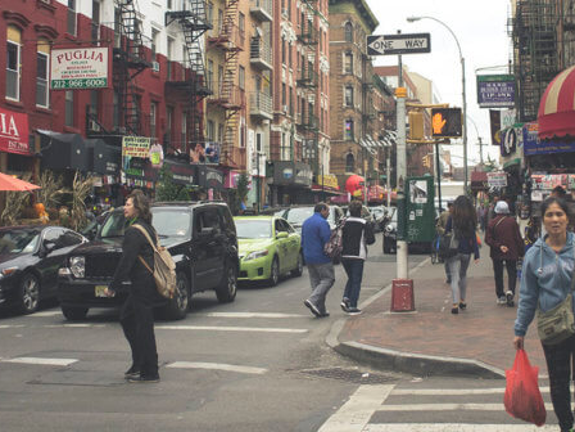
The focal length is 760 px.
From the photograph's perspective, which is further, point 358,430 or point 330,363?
point 330,363

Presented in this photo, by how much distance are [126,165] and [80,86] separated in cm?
521

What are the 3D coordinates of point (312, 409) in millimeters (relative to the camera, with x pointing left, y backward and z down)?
(-215, -6489, 1651)

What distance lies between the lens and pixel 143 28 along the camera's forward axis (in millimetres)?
31927

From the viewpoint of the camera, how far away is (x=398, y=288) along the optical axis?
38.8 feet

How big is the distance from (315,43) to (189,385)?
52.5 meters

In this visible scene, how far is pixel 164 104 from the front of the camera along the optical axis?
3476 centimetres

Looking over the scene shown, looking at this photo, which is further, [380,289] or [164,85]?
[164,85]

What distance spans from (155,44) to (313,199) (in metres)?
30.1

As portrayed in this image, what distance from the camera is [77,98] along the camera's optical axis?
27.5m

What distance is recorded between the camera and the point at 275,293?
15961 millimetres

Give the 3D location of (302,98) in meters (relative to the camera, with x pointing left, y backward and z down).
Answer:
(-1.14, -58.28, -9.01)

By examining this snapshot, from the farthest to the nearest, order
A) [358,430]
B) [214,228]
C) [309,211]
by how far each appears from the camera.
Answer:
[309,211] → [214,228] → [358,430]

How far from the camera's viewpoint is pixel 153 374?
7725 mm

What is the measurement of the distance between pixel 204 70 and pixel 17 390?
3094cm

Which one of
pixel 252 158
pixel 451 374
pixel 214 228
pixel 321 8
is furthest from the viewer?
pixel 321 8

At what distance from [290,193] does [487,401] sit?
49.5 m

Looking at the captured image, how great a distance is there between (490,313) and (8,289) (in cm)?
787

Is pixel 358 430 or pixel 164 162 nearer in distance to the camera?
pixel 358 430

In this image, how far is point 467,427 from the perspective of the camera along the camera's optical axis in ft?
18.3

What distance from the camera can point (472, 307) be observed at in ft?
40.8

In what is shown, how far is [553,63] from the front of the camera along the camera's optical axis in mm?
27161

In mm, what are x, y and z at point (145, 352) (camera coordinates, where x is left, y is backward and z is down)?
(1421, -7685, 1372)
